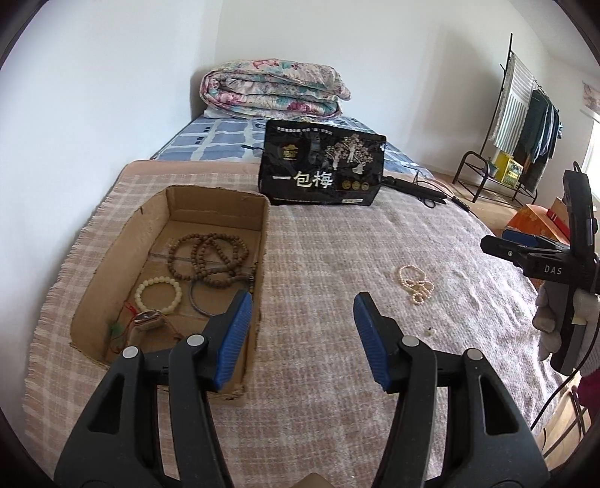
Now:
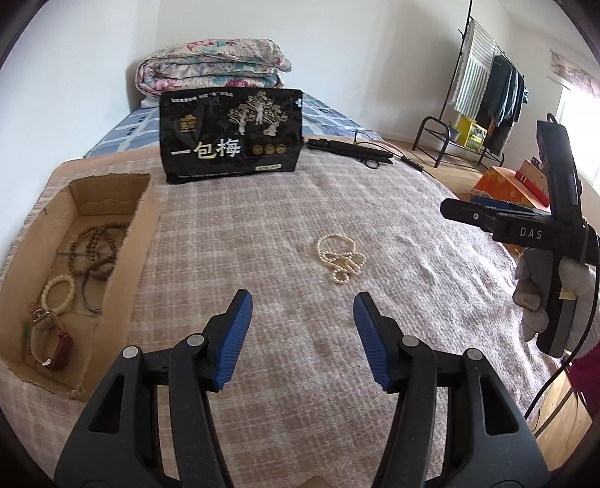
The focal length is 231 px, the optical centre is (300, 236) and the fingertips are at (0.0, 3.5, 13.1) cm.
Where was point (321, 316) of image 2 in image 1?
[407, 328]
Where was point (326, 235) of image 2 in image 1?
[404, 266]
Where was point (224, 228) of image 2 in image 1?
[326, 252]
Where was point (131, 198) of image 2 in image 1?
[236, 214]
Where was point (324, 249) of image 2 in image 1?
[404, 277]
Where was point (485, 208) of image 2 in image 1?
[518, 247]
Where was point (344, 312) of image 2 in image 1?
[420, 325]
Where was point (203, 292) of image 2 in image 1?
[318, 305]
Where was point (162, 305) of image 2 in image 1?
[284, 314]
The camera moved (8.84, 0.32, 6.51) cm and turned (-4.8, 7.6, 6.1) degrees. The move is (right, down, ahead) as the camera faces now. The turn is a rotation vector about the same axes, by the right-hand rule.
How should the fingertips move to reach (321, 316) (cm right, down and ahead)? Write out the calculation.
In image 1: (407, 328)
Lens distortion: too large to triangulate
Depth by eye: about 21.2 cm
Right of the camera: about 2.0 cm
Down from the camera: about 7.6 cm
From the fingertips = (right, down, depth) - fingertips = (2.0, 7.6, 21.2) - (0.0, 3.5, 13.1) = (2.0, 4.1, 8.1) cm
Between the fingers? no
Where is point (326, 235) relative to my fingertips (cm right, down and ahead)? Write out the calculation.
In image 1: (404, 266)
Lens distortion: too large to triangulate
Depth by eye: about 29.4 cm
Right of the camera = (x - centre x) * depth / focal length = (326 - 300) * 29.4 / 231 = 3.3 cm
Down from the camera = (y - centre y) * depth / focal length = (235 - 236) * 29.4 / 231 = -0.1 cm
From the fingertips = (right, down, depth) - fingertips = (3.3, -0.1, 29.4) - (0.0, 3.5, 13.1) = (3.3, -3.6, 16.3) cm
Between the fingers? no
